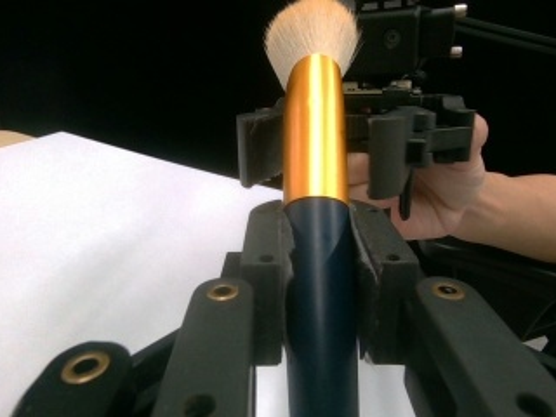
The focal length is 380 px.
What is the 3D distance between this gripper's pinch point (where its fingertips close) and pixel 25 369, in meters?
0.196

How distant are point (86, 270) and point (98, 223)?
0.076m

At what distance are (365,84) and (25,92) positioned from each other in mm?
1294

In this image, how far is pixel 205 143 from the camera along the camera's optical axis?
1.048 meters

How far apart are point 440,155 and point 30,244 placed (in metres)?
0.315

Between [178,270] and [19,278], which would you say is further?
[178,270]

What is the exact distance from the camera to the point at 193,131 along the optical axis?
1.045m

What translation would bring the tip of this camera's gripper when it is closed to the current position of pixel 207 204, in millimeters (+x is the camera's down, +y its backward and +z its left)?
(-13, -343, 95)

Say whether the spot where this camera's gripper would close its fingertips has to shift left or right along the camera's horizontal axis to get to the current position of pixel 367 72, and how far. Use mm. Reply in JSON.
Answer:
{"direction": "right", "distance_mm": 39}

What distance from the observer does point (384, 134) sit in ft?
0.335

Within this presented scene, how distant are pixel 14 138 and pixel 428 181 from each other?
0.571m

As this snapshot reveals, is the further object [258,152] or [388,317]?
[258,152]

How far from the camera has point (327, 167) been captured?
86 millimetres

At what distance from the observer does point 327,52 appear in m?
0.106

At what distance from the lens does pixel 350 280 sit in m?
0.079

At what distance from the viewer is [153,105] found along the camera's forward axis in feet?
3.430

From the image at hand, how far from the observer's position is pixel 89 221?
362mm

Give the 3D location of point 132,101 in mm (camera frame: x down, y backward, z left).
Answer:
(-301, -1059, 408)

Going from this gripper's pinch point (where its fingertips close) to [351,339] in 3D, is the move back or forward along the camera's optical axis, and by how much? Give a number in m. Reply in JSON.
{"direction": "back", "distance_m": 0.037}

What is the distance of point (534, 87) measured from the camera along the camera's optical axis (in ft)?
2.753

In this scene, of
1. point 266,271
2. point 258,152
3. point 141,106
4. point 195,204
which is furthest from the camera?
point 141,106

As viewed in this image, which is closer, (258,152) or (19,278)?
(258,152)

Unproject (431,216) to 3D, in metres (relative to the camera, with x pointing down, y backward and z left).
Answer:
(0.006, -0.283, -0.116)

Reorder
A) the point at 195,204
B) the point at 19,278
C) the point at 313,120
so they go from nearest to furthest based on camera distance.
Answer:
1. the point at 313,120
2. the point at 19,278
3. the point at 195,204

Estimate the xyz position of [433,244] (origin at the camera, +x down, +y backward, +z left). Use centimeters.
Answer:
(3.8, -39.8, -16.5)

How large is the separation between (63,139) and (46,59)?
74.7 centimetres

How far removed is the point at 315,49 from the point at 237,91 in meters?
0.910
